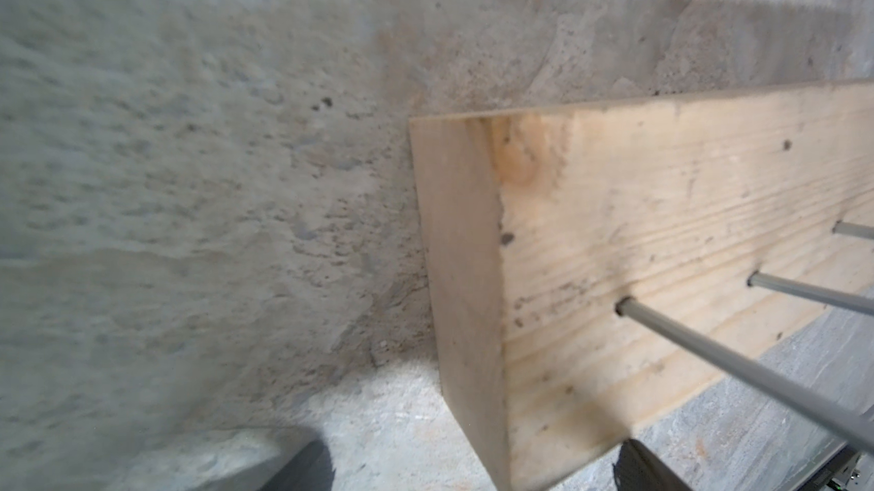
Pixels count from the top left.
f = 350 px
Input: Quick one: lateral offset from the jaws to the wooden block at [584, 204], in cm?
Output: Right by 1.9cm
